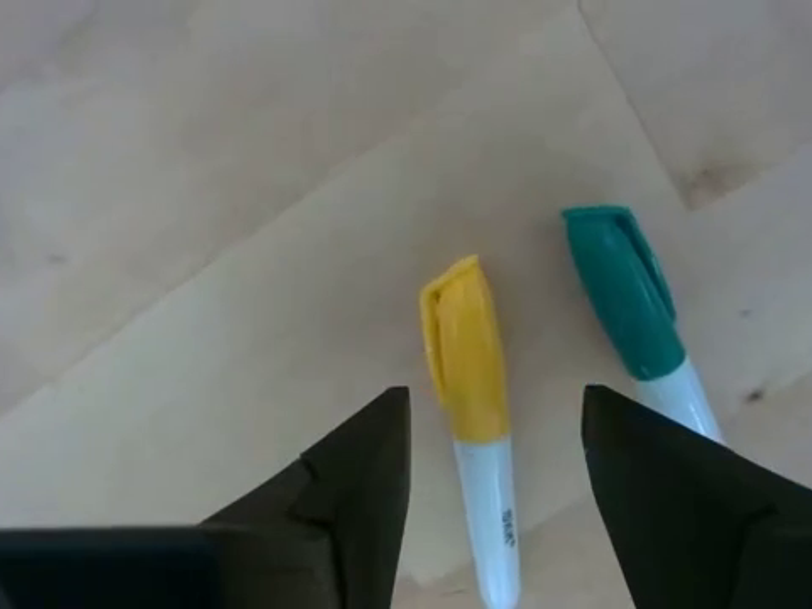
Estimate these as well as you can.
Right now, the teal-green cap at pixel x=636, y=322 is 3.4 cm from the gripper tips.
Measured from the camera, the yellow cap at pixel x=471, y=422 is 11.9 cm away.
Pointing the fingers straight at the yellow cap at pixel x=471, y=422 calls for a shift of 0.4 cm left and 0.8 cm down.
